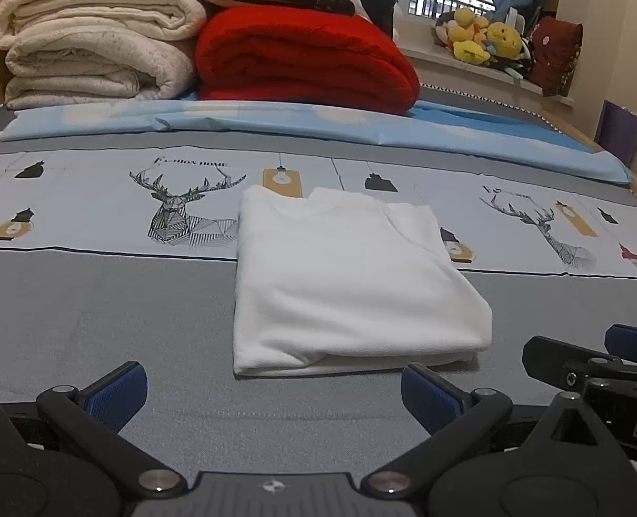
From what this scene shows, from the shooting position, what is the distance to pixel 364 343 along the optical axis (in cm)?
34.3

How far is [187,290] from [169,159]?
34.5cm

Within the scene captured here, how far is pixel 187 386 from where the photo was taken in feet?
1.02

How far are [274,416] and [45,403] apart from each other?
0.817 ft

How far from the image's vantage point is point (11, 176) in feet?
1.79

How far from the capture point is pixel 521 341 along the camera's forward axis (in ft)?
1.35

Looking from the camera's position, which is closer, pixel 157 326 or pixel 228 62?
pixel 157 326

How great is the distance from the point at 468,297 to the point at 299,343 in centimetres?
17.4

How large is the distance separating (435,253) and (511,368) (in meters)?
0.15

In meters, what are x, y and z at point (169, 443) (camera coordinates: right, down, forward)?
(-0.114, 0.145, 0.266)

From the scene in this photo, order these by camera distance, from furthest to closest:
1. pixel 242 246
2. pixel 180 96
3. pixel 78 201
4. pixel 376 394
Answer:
pixel 180 96 > pixel 78 201 > pixel 242 246 > pixel 376 394

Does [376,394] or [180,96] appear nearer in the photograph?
[376,394]

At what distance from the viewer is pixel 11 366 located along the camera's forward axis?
27.9cm

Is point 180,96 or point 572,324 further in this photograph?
point 180,96

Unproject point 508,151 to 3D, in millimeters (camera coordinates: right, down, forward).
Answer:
(501, -281, 919)

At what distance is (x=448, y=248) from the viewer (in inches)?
21.42

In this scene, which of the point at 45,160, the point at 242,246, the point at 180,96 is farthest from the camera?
the point at 180,96

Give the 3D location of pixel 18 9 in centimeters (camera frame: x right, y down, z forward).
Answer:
(-81.3, -72.4, 69.0)

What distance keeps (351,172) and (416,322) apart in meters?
0.40

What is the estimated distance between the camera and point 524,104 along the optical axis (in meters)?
1.50

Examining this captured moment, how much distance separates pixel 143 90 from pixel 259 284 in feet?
2.49

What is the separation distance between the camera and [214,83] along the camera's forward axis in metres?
0.91

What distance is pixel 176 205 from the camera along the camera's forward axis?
535mm
